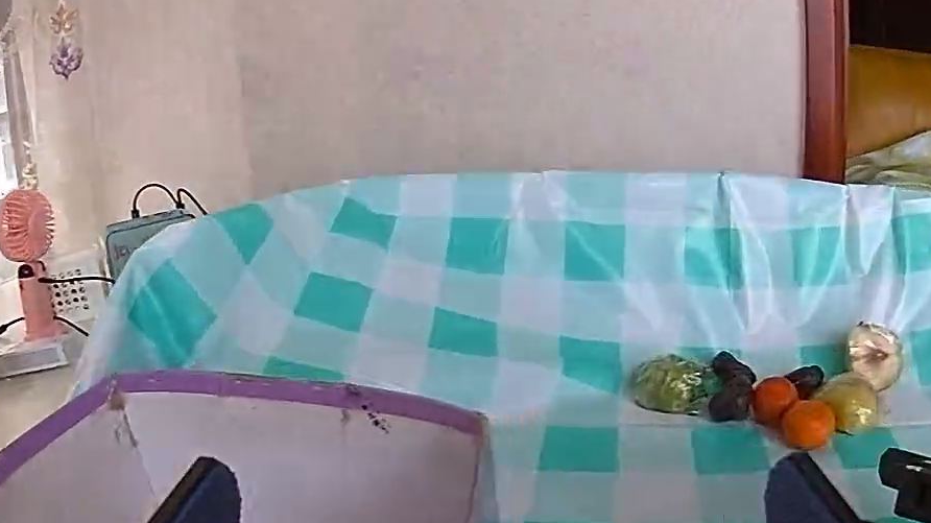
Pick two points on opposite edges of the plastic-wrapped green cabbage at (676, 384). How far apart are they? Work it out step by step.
Real size ≈ 6.9 cm
Opposite edges: (631, 378), (712, 389)
Size in pixels = √((712 - 631)² + (389 - 378)²) = 82 px
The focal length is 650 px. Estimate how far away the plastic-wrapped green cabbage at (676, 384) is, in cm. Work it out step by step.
Distance from the camera = focal length · real size / size in pixels = 650 · 6.9 / 82 = 54.7 cm
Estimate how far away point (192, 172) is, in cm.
90.0
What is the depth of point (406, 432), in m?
0.33
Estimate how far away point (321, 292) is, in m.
0.54
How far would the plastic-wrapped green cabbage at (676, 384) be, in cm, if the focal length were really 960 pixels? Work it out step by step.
Distance from the camera = focal length · real size / size in pixels = 960 · 6.9 / 82 = 80.8 cm
